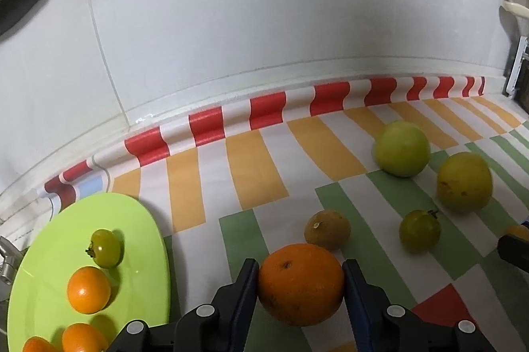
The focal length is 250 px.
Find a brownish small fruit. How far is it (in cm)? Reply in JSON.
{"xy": [328, 230], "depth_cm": 14.5}
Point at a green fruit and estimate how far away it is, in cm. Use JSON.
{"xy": [401, 151], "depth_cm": 18.3}
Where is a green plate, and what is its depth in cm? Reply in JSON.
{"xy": [140, 235], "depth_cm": 14.9}
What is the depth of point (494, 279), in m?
0.131
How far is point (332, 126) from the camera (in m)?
0.257
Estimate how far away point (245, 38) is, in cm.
20.2
